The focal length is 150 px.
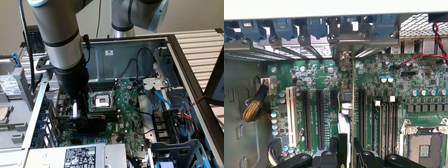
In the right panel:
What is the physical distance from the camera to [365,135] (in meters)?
0.215

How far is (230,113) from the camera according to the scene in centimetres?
14.3

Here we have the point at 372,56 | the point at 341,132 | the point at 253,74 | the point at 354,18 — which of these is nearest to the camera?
the point at 354,18

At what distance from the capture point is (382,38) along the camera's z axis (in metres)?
0.100

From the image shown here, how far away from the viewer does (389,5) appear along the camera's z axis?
0.191 ft

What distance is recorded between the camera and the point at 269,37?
99 mm

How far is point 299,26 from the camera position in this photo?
0.095 m

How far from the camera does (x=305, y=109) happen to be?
0.696 ft

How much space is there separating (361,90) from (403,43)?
0.082 metres

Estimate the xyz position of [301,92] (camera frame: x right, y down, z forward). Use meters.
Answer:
(-0.050, 0.012, 0.209)

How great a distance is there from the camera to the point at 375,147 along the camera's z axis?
8.58 inches

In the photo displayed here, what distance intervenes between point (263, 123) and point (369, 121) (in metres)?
0.153

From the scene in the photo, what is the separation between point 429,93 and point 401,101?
0.160 feet

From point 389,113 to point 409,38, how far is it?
0.104m

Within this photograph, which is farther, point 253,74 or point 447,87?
point 447,87

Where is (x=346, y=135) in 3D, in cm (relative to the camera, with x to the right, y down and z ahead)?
(0.9, 4.3, 12.0)

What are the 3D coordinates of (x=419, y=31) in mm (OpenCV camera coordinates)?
(84, -54, 150)

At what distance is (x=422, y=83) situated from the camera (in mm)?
212

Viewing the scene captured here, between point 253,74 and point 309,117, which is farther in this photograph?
point 309,117

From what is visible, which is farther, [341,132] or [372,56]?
[372,56]

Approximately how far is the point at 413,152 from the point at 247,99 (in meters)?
0.245

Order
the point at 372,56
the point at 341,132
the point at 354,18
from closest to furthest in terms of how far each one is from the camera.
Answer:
the point at 354,18
the point at 341,132
the point at 372,56

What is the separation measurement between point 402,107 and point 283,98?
174mm
